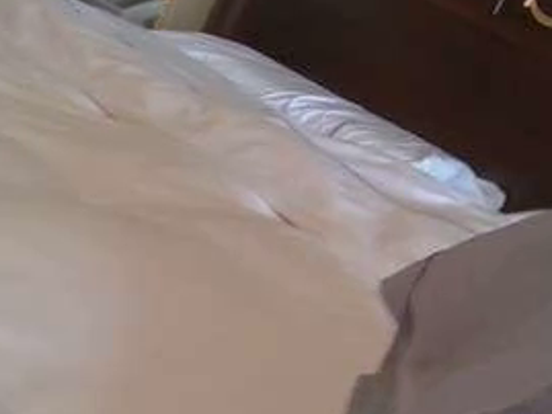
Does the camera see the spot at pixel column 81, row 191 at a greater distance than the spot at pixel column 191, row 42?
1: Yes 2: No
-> 2
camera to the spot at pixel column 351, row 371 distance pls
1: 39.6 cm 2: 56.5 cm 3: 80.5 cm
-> 2
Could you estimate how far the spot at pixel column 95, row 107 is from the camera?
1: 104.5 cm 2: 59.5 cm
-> 1
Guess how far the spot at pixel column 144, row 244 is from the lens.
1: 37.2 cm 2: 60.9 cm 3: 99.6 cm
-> 2
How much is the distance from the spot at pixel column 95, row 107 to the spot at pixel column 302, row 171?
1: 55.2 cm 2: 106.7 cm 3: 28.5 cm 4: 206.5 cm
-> 3
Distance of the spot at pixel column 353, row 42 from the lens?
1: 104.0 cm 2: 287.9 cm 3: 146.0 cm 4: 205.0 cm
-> 4
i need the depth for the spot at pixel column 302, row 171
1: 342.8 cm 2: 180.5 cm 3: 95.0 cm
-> 3
